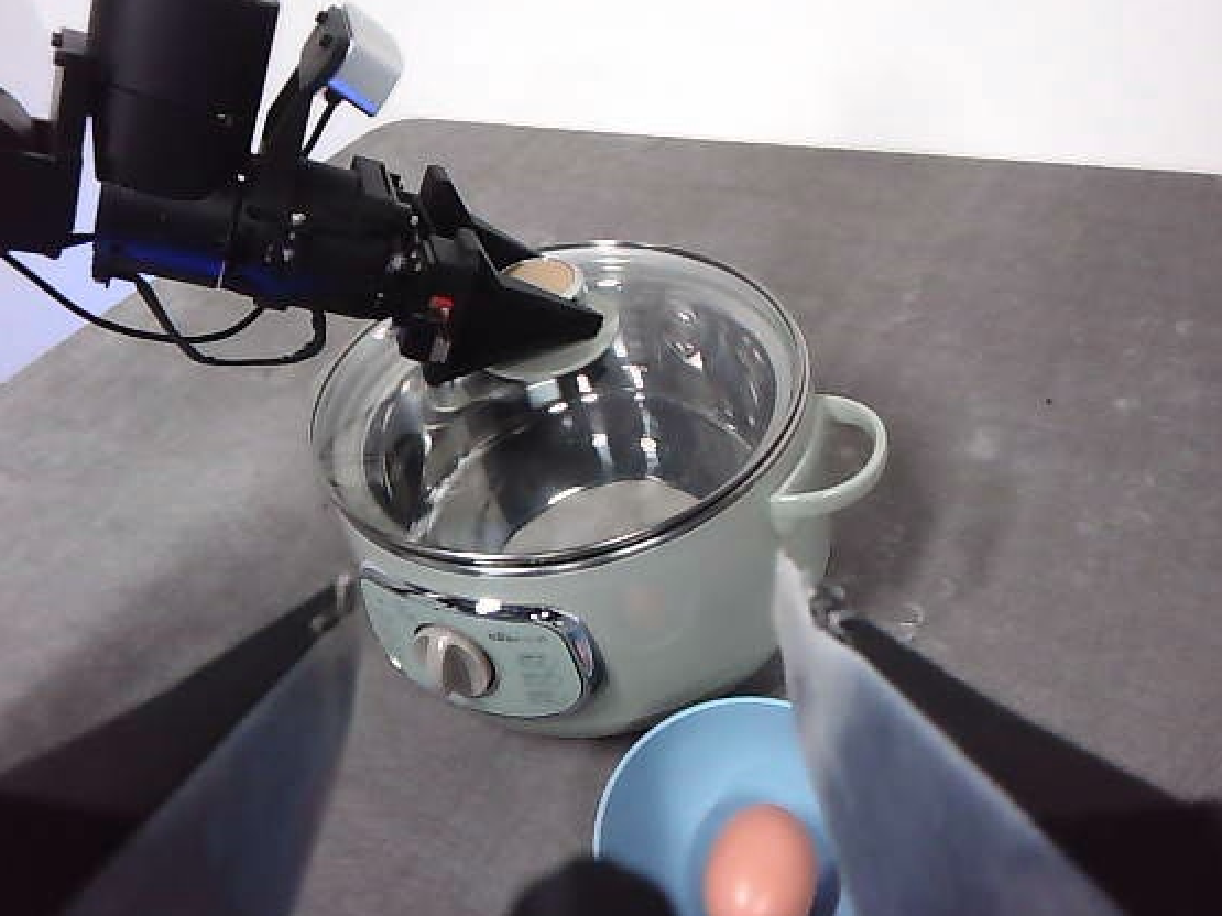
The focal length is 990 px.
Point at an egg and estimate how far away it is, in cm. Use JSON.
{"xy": [760, 875], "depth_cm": 37.5}
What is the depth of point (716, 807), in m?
0.418
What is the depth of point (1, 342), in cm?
140.3
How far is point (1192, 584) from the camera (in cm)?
47.1
